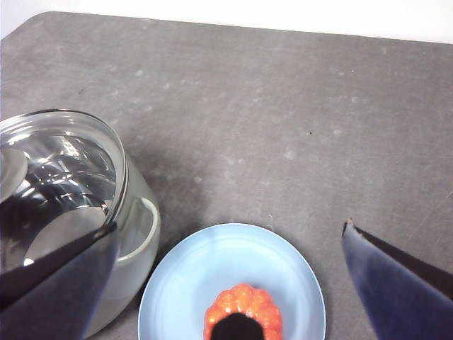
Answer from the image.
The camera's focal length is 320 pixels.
How far is the orange pumpkin at (243, 299) from the tool's pointing line, up or down, in the wrist camera image?
0.161 m down
The plate at (221, 256) — how far ahead of the fingertips along the approach axis?
About 0.217 m
Do I correct left or right to get aligned with the orange pumpkin at (243, 299)?
Right
Relative to where the hand is now, is the plate at (221, 256) left or right?
Left
